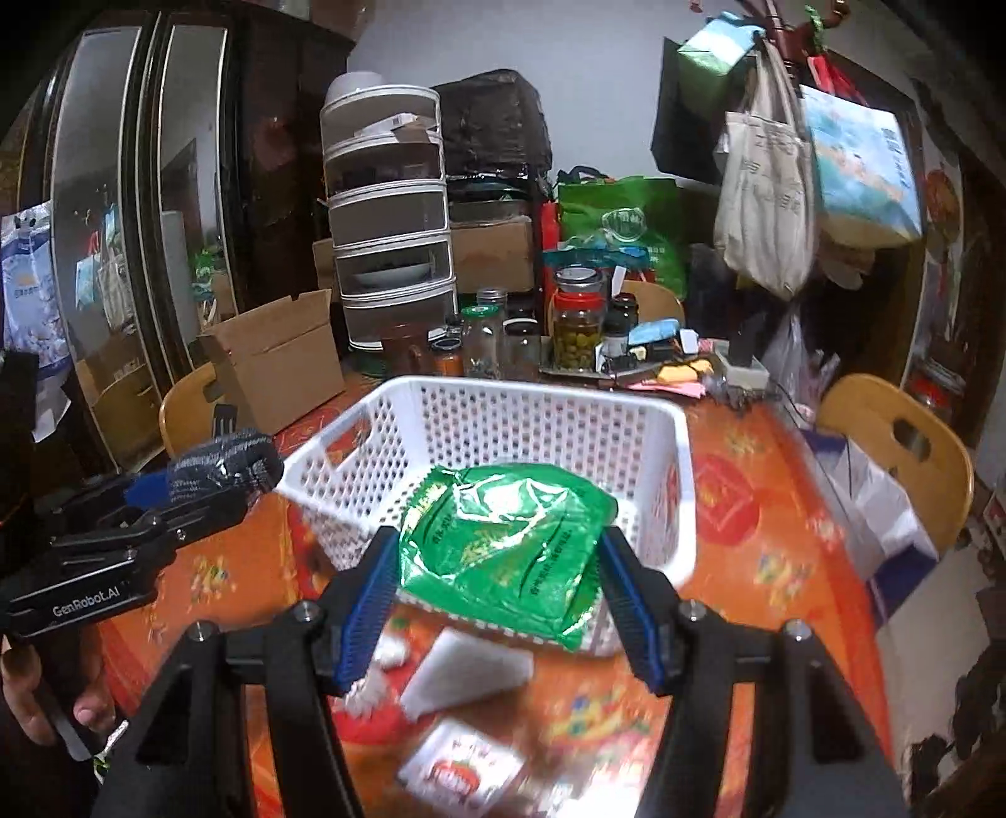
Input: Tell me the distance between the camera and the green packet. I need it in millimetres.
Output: Approximately 112 millimetres.
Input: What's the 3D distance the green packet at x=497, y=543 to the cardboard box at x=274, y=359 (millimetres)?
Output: Approximately 582 millimetres.
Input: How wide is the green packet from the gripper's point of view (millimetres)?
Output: Approximately 62 millimetres.
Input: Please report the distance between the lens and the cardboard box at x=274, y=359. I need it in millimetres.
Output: Approximately 542 millimetres.
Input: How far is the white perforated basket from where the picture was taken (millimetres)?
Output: Approximately 357 millimetres.
